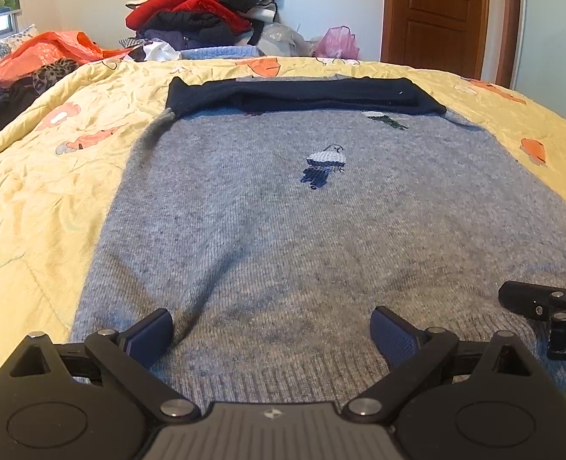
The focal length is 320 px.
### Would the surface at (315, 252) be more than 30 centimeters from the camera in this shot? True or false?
False

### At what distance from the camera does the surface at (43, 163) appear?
28.9 centimeters

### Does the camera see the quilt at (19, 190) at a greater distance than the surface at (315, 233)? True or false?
True

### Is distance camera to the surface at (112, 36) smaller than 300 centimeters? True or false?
True

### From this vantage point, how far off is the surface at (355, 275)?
16.9 centimeters

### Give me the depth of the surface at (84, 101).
45.6 centimeters

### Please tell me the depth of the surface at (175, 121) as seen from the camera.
34.8 centimeters

